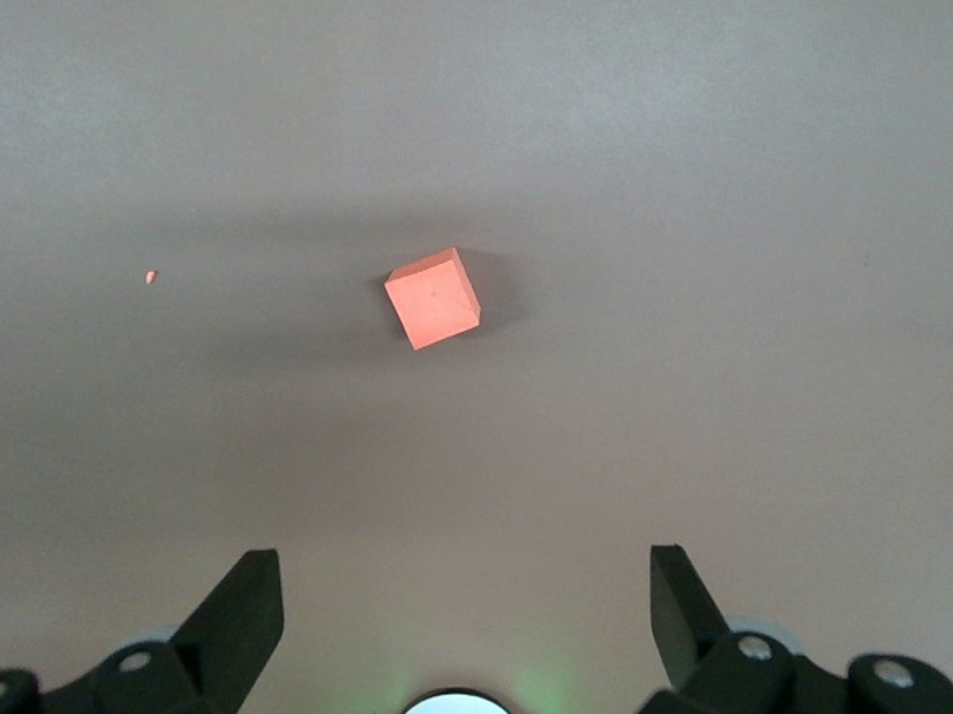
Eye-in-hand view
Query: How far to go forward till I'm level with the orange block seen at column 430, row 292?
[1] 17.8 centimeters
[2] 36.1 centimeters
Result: [2]
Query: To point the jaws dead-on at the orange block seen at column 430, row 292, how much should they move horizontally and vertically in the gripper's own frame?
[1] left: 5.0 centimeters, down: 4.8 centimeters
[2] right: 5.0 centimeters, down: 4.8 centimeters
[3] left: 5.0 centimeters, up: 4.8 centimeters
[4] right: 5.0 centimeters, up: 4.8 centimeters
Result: [3]
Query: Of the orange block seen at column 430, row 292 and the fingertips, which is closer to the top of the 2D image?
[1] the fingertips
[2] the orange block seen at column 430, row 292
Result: [2]
